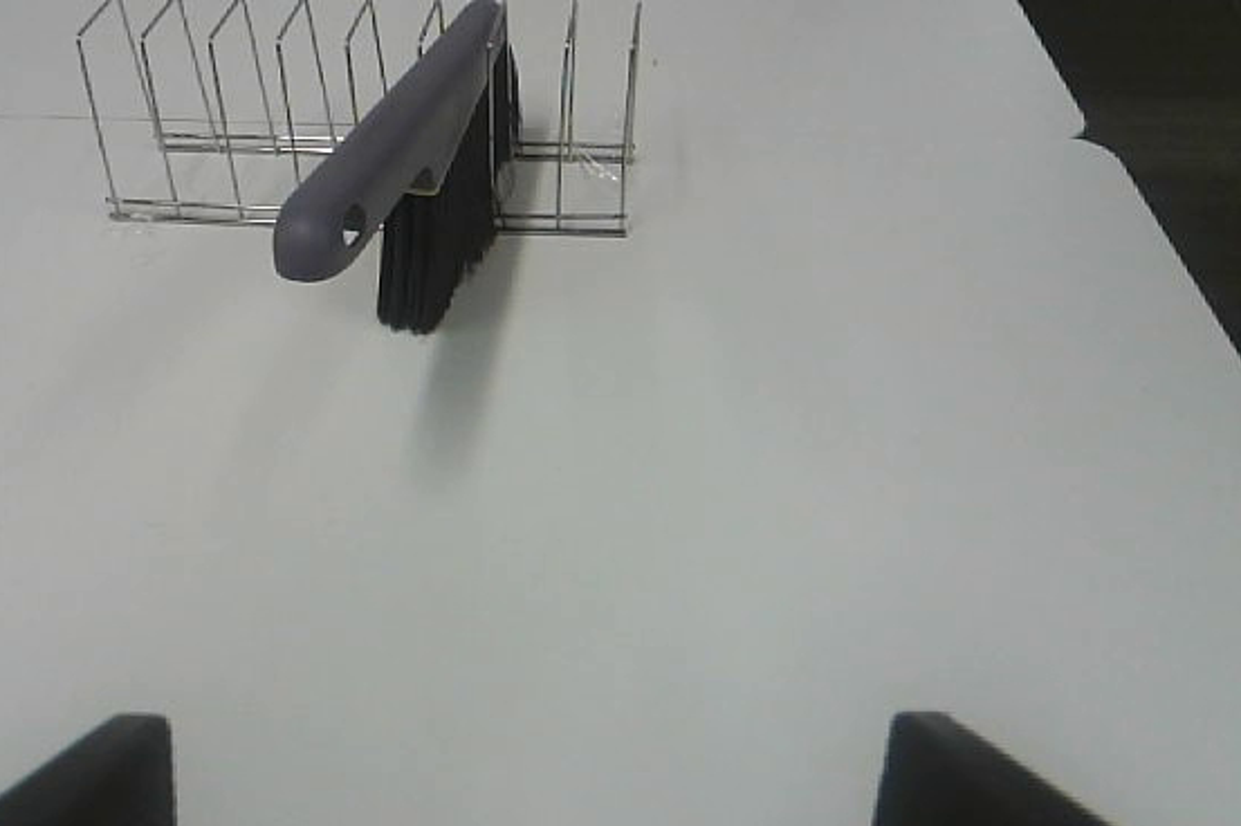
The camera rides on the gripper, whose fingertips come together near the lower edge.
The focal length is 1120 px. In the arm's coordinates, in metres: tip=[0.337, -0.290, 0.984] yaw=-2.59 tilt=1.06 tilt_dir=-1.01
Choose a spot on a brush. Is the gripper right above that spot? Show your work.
Brush: at (402, 158)
Going straight down, the gripper lands: below the picture
Error right in the picture ≈ -0.046 m
Error up in the picture ≈ 0.359 m
Picture right, in the arm's axes = (cos(yaw), sin(yaw)) = (cos(-2.59), sin(-2.59)) = (-0.852, -0.524)
Picture up, in the arm's axes = (-sin(yaw), cos(yaw)) = (0.524, -0.852)
Move = error right × picture right + error up × picture up = -0.046 × (-0.852, -0.524) + 0.359 × (0.524, -0.852) = (0.227, -0.282) m
Target = tip + move = (0.337, -0.290) + (0.227, -0.282) = (0.564, -0.572) m
Distance to move = √(0.227² + (-0.282)²) = 0.362 m
Lined up (within 0.02 m)? 0.362 ≥ 0.02, so no
